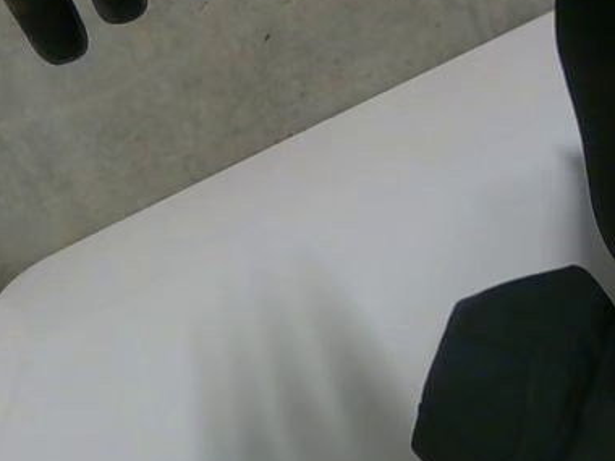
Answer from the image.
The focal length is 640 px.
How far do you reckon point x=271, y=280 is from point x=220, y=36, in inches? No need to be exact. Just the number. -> 11
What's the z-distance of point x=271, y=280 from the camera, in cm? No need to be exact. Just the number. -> 44
